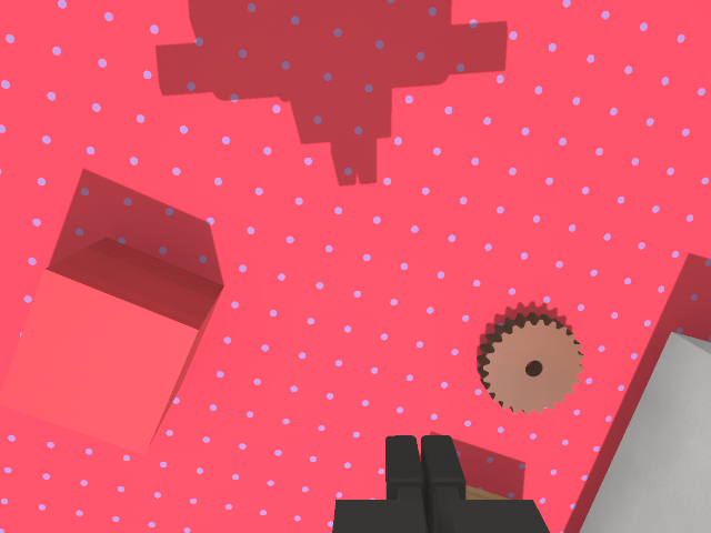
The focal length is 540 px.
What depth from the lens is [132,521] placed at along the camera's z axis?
247 mm

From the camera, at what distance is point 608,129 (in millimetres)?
217

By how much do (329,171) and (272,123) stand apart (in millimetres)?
28

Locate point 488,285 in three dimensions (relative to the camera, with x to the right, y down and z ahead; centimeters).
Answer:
(5.7, 0.8, 23.0)

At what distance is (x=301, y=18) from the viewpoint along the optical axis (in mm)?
199

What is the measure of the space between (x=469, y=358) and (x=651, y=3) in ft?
0.519

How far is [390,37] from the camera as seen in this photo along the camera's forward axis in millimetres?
202

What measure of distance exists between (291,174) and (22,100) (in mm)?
102

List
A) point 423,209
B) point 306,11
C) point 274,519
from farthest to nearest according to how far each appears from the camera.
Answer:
point 274,519 > point 423,209 > point 306,11

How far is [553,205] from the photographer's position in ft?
0.732

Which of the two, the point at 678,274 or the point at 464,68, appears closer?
the point at 464,68

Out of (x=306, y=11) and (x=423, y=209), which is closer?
(x=306, y=11)

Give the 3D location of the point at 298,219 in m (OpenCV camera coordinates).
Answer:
(-0.023, -0.019, 0.217)

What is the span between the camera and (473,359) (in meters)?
0.238

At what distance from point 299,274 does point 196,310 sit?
0.163ft

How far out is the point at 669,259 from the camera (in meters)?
0.233

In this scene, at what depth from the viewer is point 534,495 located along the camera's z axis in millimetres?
259
